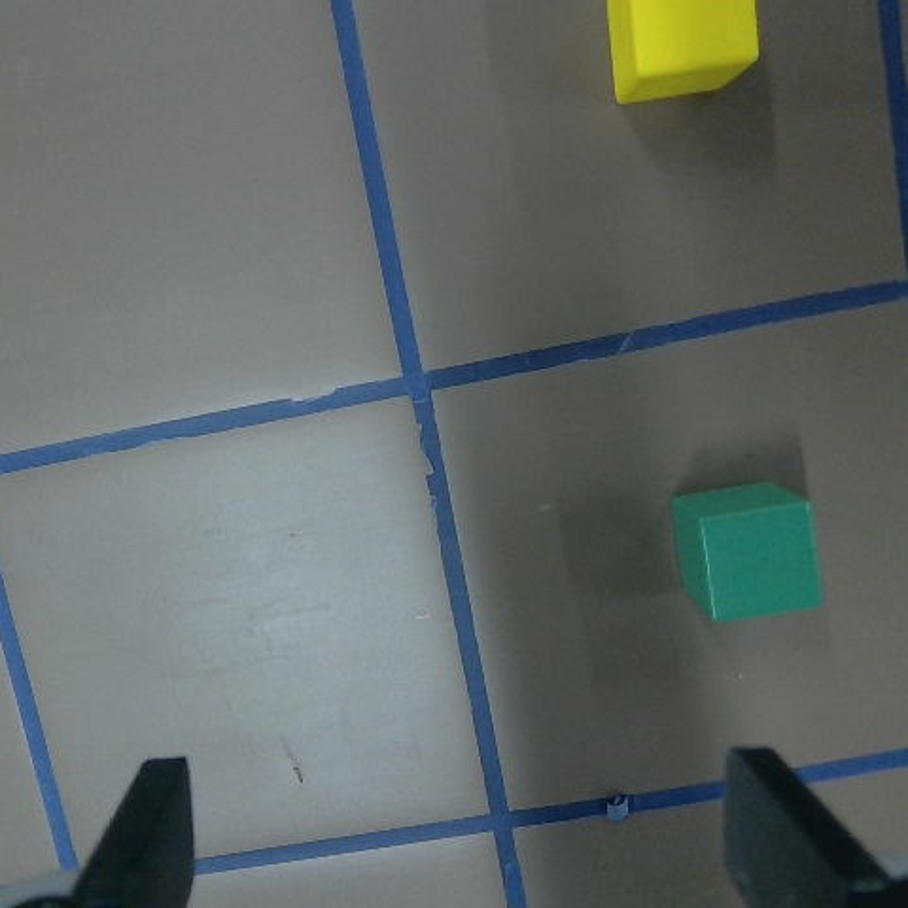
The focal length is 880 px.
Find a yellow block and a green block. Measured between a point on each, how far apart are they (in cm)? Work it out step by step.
Yellow block: at (670, 46), depth: about 35.7 cm
Green block: at (746, 538), depth: about 38.8 cm
Gap in the image plane: about 20.8 cm
Depth gap = 38.8 - 35.7 = 3.1 cm
Total distance = sqrt(gap in the image plane^2 + depth gap^2) = sqrt(20.8^2 + 3.1^2) = 21.0 cm
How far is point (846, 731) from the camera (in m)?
0.449
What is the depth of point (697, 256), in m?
0.417
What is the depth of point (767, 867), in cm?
12.9
